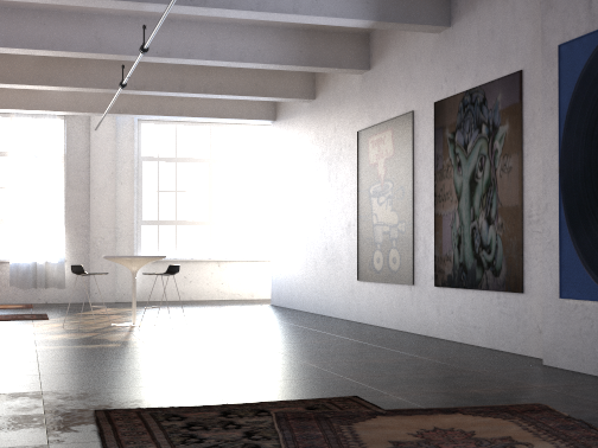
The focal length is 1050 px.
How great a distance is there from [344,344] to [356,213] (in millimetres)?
4035

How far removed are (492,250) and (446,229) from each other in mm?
1261

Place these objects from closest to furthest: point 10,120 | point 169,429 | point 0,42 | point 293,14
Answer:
1. point 169,429
2. point 293,14
3. point 0,42
4. point 10,120

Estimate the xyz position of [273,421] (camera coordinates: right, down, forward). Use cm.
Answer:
(-14, 110, 588)

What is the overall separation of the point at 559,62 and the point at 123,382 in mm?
4318

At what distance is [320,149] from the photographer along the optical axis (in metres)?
16.8

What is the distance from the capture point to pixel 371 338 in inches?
468

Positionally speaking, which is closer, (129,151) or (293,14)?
(293,14)

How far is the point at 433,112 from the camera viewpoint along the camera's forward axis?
12012 mm

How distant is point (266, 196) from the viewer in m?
23.0

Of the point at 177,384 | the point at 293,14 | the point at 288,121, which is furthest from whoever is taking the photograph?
the point at 288,121

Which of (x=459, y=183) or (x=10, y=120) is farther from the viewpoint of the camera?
(x=10, y=120)

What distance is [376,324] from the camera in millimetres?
13976

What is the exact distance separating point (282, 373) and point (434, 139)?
4.45m

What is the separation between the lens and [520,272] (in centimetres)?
977

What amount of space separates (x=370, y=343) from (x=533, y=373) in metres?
3.27

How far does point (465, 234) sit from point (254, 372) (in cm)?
345

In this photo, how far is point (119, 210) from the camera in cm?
2191

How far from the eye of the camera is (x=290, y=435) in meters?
5.35

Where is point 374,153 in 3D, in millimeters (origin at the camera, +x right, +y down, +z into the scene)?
(1014, -949, 14112)

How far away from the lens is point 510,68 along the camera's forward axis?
32.9 feet

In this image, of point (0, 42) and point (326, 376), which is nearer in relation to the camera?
point (326, 376)

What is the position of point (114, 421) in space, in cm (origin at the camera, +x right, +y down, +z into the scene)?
(-103, 111, 607)
